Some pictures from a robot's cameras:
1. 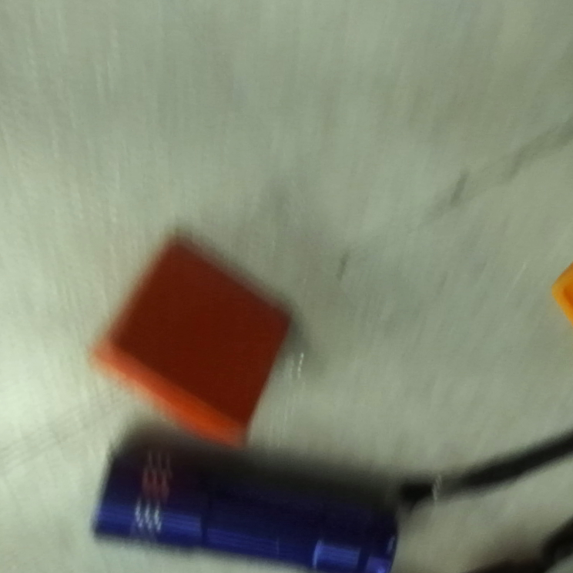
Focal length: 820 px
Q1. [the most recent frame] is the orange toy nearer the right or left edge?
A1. Left.

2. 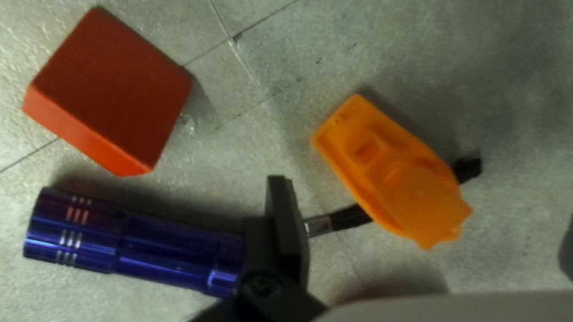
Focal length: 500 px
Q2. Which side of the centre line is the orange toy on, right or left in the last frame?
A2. Right.

